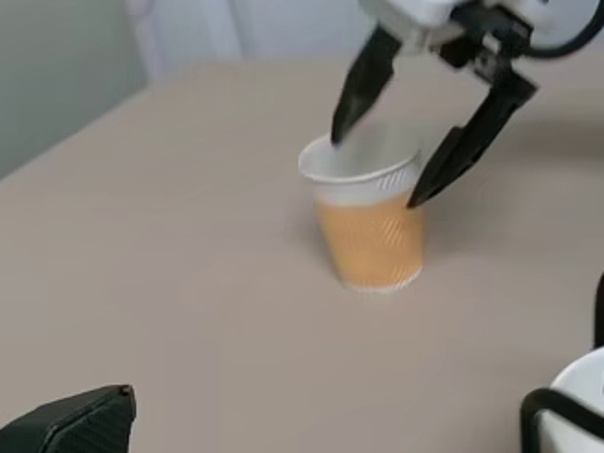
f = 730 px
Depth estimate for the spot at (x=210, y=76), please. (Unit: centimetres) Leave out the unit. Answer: 92.8
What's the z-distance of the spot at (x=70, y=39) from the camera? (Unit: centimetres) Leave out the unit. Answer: 92.8
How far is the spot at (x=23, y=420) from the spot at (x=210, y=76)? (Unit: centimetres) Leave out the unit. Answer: 87.8
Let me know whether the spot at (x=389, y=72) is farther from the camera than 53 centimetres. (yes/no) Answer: no
